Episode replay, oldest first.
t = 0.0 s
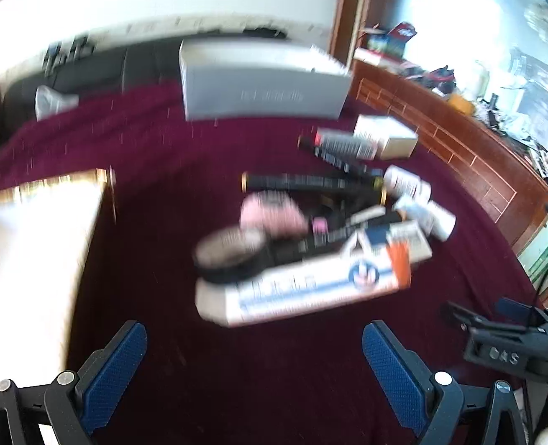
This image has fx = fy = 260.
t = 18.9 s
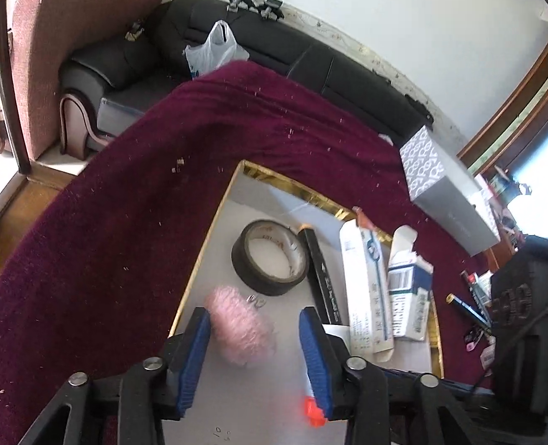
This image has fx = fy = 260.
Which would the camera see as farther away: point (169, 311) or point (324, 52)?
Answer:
point (324, 52)
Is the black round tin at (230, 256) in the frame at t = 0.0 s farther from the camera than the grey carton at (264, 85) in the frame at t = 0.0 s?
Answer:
No.
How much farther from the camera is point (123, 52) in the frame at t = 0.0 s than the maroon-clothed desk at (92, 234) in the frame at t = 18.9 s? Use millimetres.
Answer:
805
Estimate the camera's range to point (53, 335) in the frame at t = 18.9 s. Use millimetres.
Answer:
90
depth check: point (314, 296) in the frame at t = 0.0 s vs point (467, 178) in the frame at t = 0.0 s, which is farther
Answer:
point (467, 178) in the frame at t = 0.0 s
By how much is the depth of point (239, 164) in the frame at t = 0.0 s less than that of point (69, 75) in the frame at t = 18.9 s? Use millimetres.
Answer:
387
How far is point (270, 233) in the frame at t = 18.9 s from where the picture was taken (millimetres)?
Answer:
201
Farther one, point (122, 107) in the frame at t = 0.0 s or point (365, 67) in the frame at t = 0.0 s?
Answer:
point (365, 67) in the frame at t = 0.0 s
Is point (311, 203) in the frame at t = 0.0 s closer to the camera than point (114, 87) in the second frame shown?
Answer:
Yes.
